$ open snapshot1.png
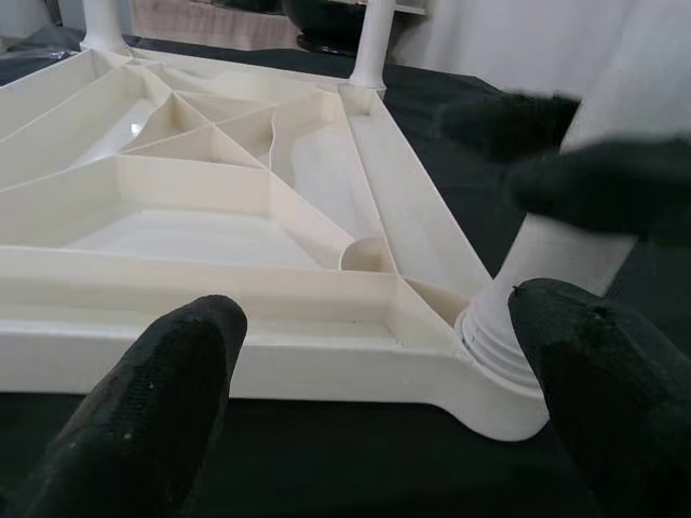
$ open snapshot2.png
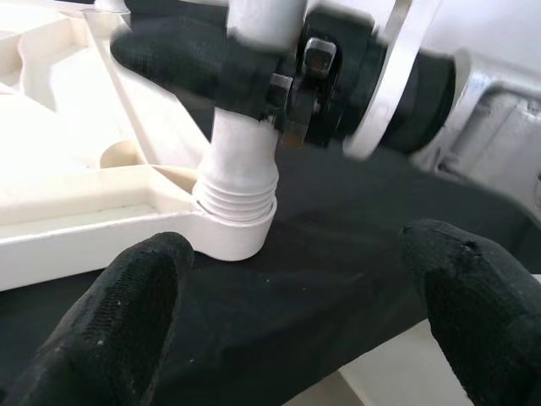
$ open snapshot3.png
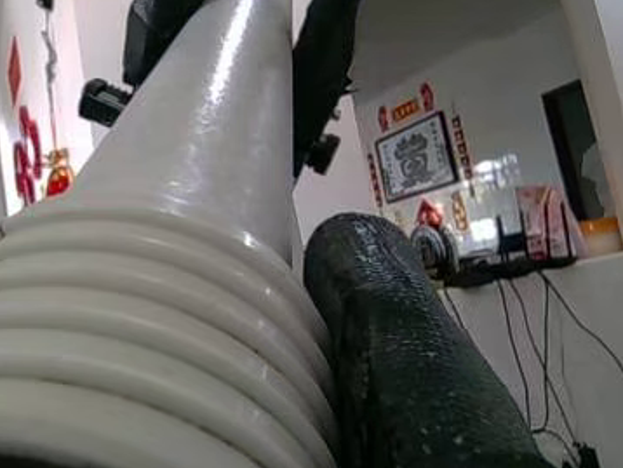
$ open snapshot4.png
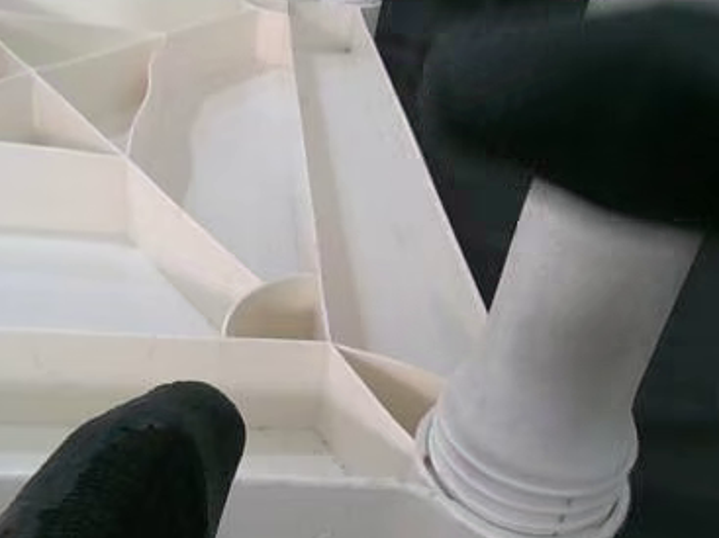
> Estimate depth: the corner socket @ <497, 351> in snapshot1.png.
17.9 centimetres
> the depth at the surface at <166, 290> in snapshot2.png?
8.2 centimetres
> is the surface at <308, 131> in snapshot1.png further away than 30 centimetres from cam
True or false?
true
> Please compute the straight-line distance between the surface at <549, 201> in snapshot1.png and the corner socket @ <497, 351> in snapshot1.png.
6.9 centimetres
